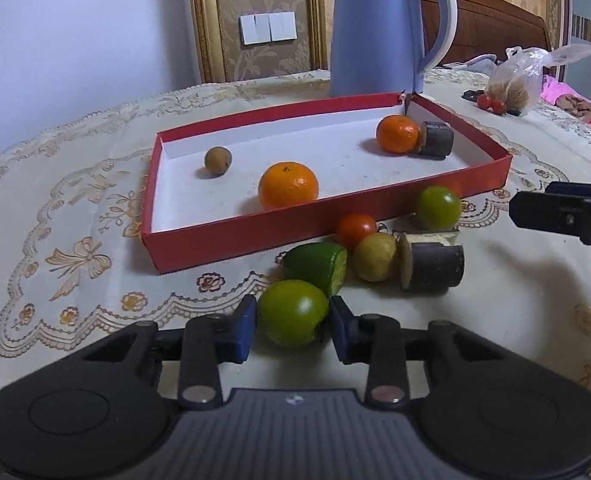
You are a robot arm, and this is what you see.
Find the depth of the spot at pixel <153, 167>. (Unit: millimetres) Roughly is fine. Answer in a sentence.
From the viewpoint of this photo, the spot at pixel <153, 167> is 246 millimetres away.
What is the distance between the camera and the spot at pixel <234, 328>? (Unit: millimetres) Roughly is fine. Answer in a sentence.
In this image, the depth of the spot at pixel <234, 328> is roughly 101 millimetres.
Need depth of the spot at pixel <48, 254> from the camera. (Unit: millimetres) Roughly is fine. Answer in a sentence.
Seen from the camera, the spot at pixel <48, 254> lies at a depth of 209 millimetres.
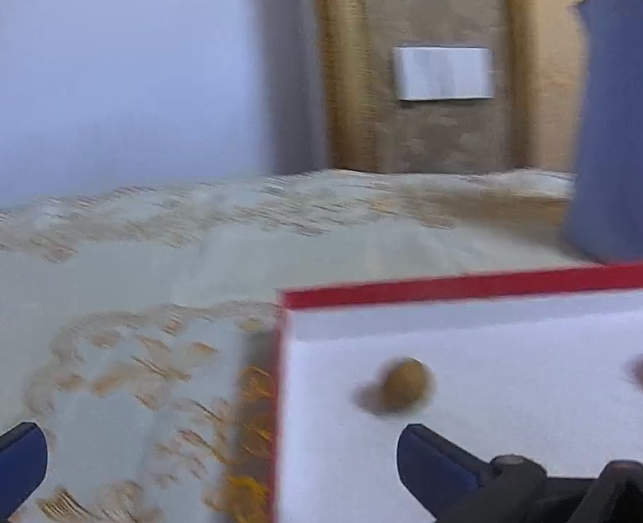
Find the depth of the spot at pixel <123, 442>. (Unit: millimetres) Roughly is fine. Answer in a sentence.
From the viewpoint of this photo, the spot at pixel <123, 442> is 232 millimetres away.
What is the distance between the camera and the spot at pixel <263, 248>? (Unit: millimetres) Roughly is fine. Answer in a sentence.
In this image, the depth of the spot at pixel <263, 248> is roughly 430 millimetres.
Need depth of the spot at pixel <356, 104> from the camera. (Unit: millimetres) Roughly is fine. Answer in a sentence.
Seen from the camera, the spot at pixel <356, 104> lies at a depth of 763 millimetres.
